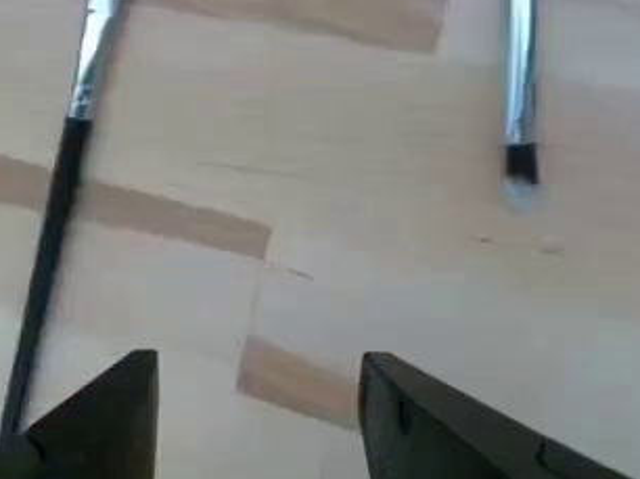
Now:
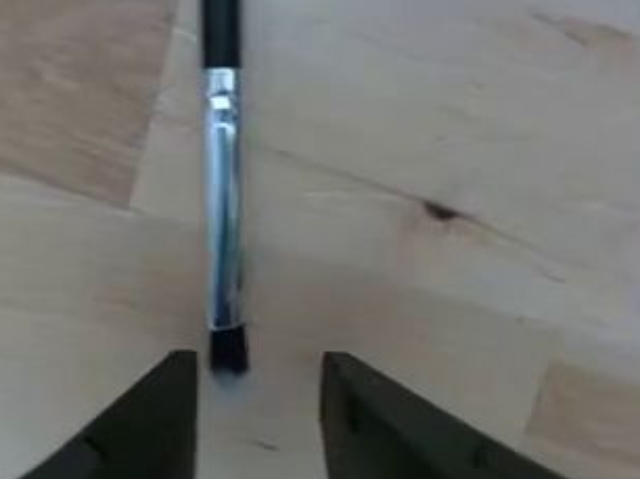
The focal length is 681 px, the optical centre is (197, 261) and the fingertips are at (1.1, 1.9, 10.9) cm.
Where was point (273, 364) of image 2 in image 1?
[565, 181]
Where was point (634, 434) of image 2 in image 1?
out of view
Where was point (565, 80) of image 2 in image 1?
out of view
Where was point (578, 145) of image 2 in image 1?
out of view
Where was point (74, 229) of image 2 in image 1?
[389, 76]
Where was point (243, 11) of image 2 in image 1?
out of view
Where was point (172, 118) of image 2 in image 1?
out of view
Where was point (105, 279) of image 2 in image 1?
[414, 115]
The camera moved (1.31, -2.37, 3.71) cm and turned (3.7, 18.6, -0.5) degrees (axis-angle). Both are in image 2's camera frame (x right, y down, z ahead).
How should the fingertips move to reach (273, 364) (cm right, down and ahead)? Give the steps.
In image 1: (565, 181)
Lens distortion: small
Without the rotation = (565, 181) rotated by (-3.7, -18.6, 0.5) degrees = (314, 234)
Shift in y = 234 - 364 = -130 px
Pixels from centre = 234 - 261 = -27 px
Depth = (focal length · move down - pixels from centre · move ahead) / shift = (681 · (-2.37) - (-27) · 3.71) / (-130) = (-1613.97 - (-100.17)) / (-130) = -1513.8 / (-130) = 11.6 cm
Right of the camera = (x - centre x) · depth / focal length = (273 - 197) · 11.6 / 681 = 1.3 cm
Down from the camera = (y - centre y) · depth / focal length = (364 - 261) · 11.6 / 681 = 1.8 cm
Offset = (right, down, depth) - fingertips = (1.3, 1.8, 11.6) - (1.1, 1.9, 10.9) = (0.2, -0.1, 0.7) cm
Would the fingertips close on that exact spot? maybe
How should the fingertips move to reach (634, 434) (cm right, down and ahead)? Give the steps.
In image 1: out of view, so can't triangulate
Depth ≈ 11.1 cm
Right of the camera = (x - centre x) · depth / focal length = (634 - 197) · 11.1 / 681 = 7.1 cm
Down from the camera = (y - centre y) · depth / focal length = (434 - 261) · 11.1 / 681 = 2.8 cm
Offset = (right, down, depth) - fingertips = (7.1, 2.8, 11.1) - (1.1, 1.9, 10.9) = (6.0, 0.9, 0.2) cm
Would the fingertips close on that exact spot? no
